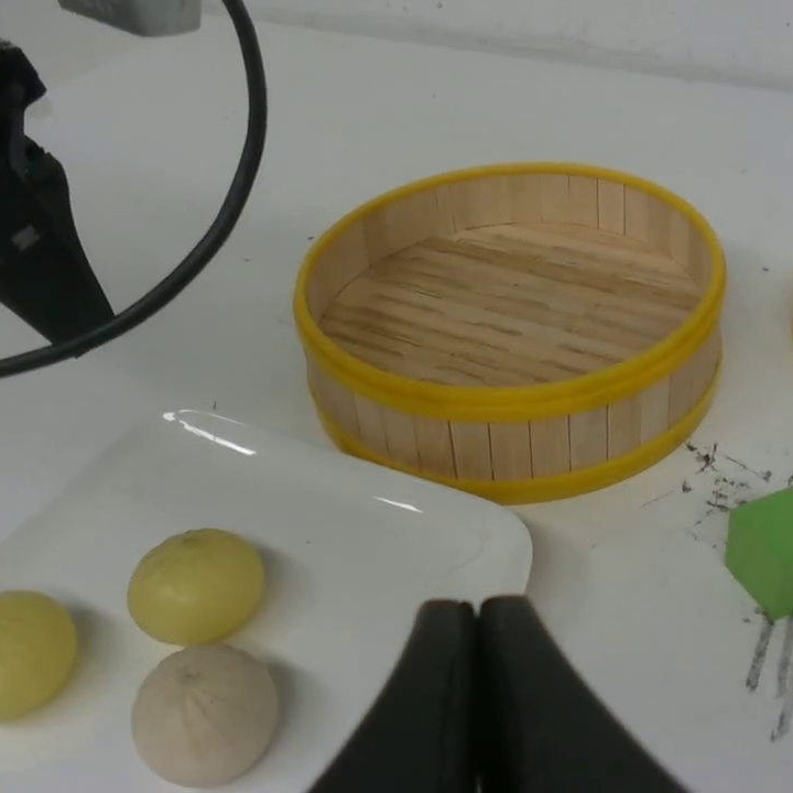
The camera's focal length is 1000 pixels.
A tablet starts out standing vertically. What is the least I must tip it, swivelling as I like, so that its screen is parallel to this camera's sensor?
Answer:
about 38 degrees
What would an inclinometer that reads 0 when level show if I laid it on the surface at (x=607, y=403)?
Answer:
about 87 degrees
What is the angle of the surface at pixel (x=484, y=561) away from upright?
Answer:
about 58 degrees
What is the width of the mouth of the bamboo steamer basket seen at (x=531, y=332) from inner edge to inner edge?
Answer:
about 0.206 m
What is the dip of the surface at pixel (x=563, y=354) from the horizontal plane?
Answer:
about 8 degrees
